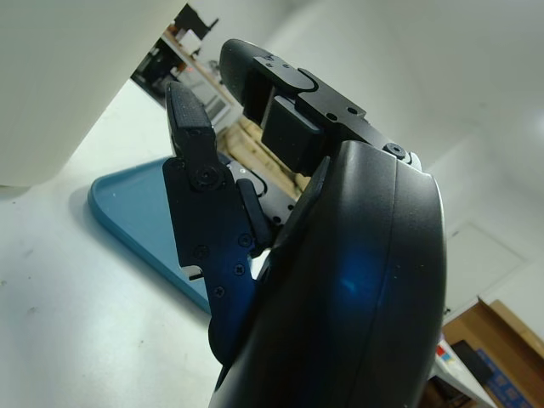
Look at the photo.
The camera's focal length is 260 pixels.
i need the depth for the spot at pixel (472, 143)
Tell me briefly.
The camera is 3.33 m from the spot at pixel (472, 143).
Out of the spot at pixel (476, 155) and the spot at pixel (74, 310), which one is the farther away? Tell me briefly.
The spot at pixel (476, 155) lies farther out.
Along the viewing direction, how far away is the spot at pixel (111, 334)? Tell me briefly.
It's roughly 0.15 m from the lens.
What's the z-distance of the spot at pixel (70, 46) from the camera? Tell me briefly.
Looks like 0.12 m.
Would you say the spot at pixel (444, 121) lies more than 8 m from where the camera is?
no
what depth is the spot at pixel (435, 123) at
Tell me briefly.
The depth is 3.70 m.
